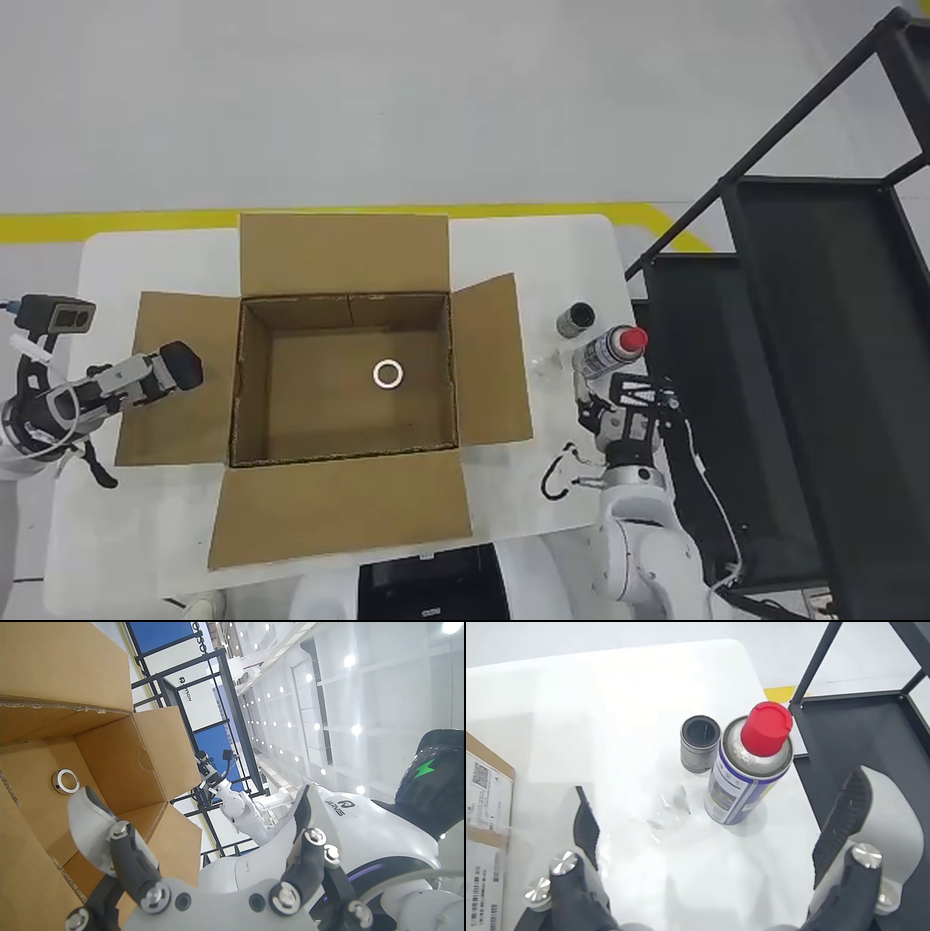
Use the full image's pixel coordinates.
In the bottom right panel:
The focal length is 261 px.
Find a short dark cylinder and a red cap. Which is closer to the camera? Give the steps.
Short dark cylinder: at (700, 743), depth: about 31.5 cm
Red cap: at (766, 729), depth: about 18.2 cm
Depths: 18.2 < 31.5
Answer: red cap
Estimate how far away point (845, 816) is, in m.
0.092
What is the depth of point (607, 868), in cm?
31.0
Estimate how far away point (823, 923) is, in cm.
6.5
